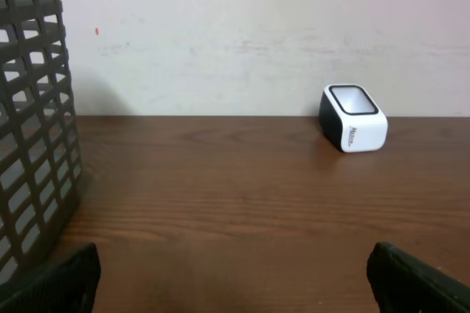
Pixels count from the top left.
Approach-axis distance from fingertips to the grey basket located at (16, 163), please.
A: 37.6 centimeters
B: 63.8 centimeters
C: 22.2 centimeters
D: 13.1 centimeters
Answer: D: 13.1 centimeters
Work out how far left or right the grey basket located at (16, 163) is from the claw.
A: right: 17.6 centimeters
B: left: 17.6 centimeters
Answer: B: left: 17.6 centimeters
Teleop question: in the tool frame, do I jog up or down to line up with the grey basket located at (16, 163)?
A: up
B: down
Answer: B: down
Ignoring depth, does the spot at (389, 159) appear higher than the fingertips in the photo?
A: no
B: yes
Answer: B: yes
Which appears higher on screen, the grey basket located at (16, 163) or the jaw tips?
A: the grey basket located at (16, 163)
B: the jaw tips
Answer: A: the grey basket located at (16, 163)
